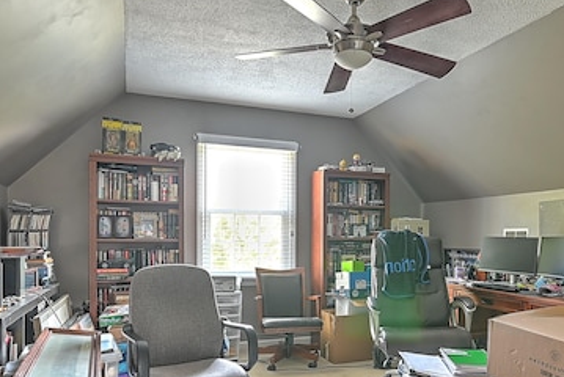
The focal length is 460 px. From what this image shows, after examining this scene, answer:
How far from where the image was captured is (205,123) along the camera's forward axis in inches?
189

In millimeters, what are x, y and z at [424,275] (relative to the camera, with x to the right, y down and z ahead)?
(1068, 652, 3293)

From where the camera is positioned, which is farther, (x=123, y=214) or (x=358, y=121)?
(x=358, y=121)

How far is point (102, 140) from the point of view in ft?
14.4

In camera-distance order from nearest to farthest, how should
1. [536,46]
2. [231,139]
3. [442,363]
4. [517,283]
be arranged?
[442,363] < [536,46] < [517,283] < [231,139]

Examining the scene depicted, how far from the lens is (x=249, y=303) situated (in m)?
4.76

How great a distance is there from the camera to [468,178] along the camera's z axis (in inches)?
183

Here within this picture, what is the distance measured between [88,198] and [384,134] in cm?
307

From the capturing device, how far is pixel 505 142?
12.8ft

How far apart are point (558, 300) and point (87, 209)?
159 inches

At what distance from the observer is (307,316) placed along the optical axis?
182 inches

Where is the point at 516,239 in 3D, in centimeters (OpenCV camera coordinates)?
(210, 46, 393)

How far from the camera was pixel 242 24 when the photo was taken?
3052 mm

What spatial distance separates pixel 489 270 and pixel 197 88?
3.20 m

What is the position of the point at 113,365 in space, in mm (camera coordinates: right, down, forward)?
(-925, 984, 2512)

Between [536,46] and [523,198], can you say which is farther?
[523,198]

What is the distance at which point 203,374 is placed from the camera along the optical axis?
93.6 inches

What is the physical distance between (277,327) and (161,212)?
1551 millimetres

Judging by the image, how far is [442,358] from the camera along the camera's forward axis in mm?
2367

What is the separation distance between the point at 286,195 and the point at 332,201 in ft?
1.64

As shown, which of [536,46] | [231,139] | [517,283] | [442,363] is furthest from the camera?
[231,139]

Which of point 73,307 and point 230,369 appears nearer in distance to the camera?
point 230,369

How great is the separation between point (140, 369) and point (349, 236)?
313 centimetres
